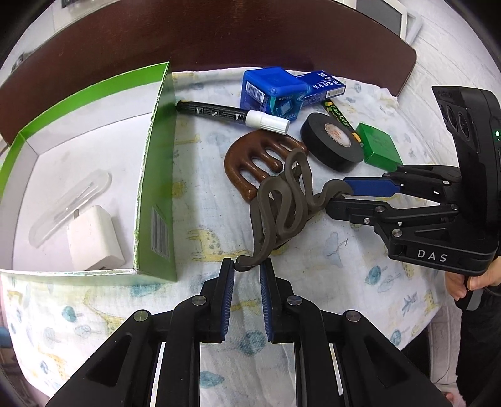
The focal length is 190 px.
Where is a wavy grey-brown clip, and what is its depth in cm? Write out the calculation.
Pixel: (279, 216)
Edge pixels: (260, 185), (297, 234)
Span in the image = √((297 - 260)² + (234 - 185)²) = 61 px
True span ≈ 4.1 cm
Depth = focal length × true span / span in the image = 190 × 4.1 / 61 = 12.8 cm
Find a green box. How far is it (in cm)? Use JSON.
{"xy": [379, 150], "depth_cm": 19.0}
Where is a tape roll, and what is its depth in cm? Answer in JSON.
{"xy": [326, 137], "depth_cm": 16.8}
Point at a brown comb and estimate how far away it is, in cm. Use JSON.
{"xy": [251, 146], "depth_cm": 17.0}
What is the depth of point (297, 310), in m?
0.07
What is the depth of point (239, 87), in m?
0.23
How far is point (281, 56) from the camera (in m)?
0.21
